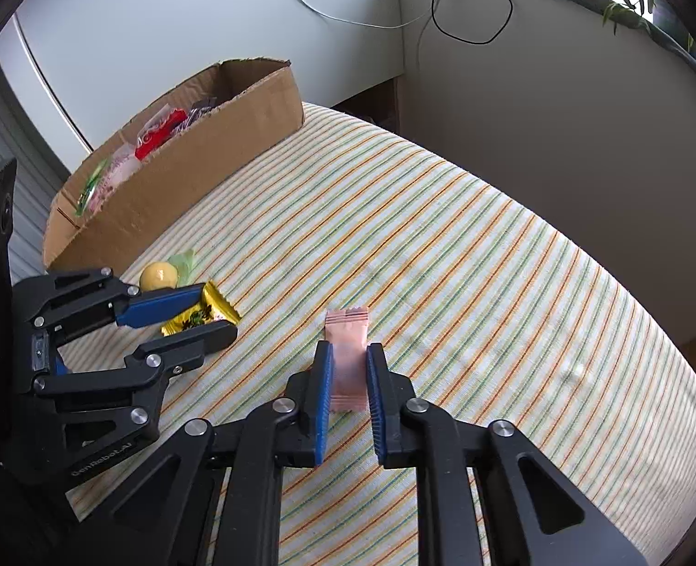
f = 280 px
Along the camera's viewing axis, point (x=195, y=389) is 12.9 centimetres out.
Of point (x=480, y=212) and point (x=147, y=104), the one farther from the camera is point (x=147, y=104).
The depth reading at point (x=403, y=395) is 8.6 centimetres.
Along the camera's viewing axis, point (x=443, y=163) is 17.9 centimetres out.
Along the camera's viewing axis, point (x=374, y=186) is 17.5 centimetres out.
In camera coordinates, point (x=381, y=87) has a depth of 57.4 centimetres.
